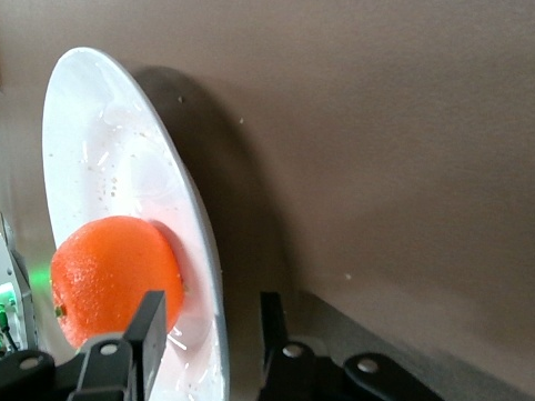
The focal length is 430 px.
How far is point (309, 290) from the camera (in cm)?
16.1
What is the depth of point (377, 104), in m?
0.12
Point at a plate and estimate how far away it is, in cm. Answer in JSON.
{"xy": [111, 159], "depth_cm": 26.4}
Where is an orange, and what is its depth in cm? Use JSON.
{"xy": [117, 259], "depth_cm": 20.0}
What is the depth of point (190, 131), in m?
0.21
